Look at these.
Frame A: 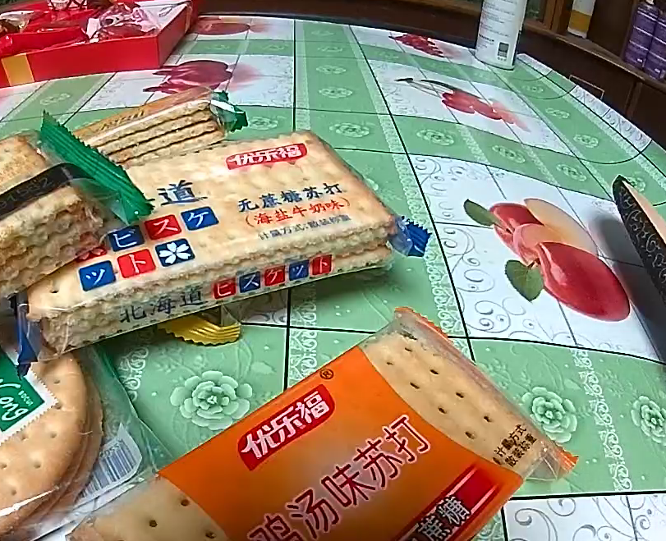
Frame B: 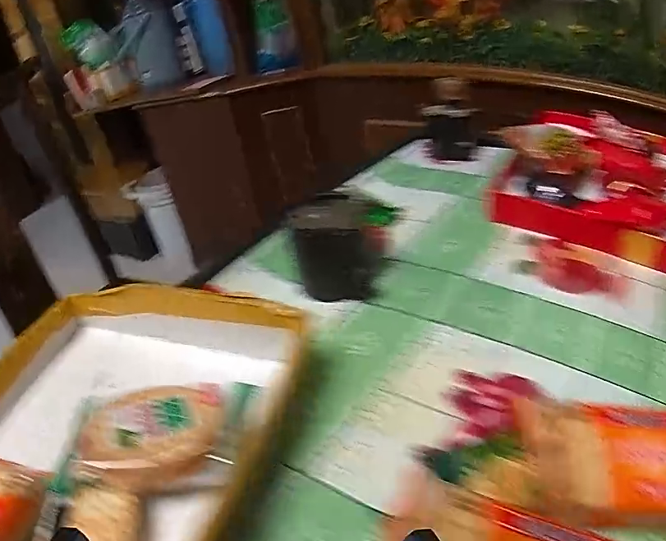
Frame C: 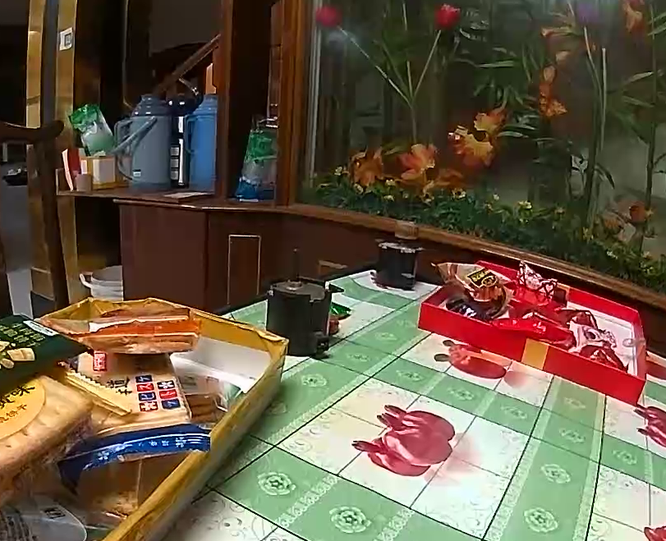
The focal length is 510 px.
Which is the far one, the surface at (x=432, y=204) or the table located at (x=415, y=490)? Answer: The surface at (x=432, y=204)
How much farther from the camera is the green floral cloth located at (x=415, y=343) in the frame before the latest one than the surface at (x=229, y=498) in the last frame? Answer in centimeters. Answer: 5.5 cm
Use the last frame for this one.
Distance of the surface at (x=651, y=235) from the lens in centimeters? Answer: About 119.9 cm
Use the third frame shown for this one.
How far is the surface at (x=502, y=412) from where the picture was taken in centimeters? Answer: About 39.0 cm
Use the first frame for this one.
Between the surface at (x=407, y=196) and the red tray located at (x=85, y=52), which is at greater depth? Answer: The red tray located at (x=85, y=52)
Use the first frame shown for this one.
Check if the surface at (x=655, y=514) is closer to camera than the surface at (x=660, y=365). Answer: Yes
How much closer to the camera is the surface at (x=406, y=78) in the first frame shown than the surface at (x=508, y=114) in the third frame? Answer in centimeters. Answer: 91.5 cm
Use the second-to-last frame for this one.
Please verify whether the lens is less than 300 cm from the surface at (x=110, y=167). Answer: Yes
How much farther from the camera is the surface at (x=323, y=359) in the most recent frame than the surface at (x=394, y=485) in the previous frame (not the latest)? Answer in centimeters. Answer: 22.5 cm
